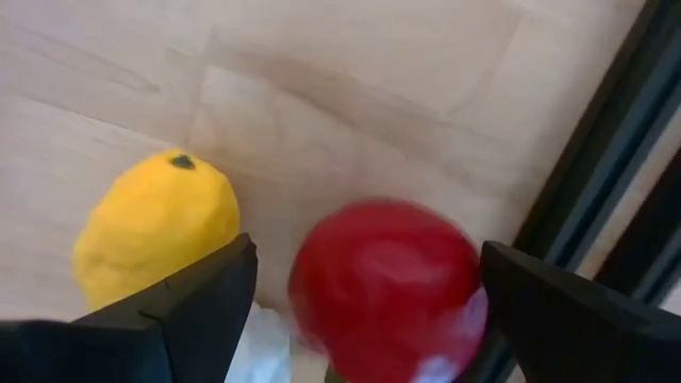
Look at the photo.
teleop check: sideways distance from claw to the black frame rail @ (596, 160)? About 9.5 cm right, I think.
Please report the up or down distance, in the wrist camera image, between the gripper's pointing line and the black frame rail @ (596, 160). Move 1.8 cm up.
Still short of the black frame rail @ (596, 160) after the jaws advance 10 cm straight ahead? no
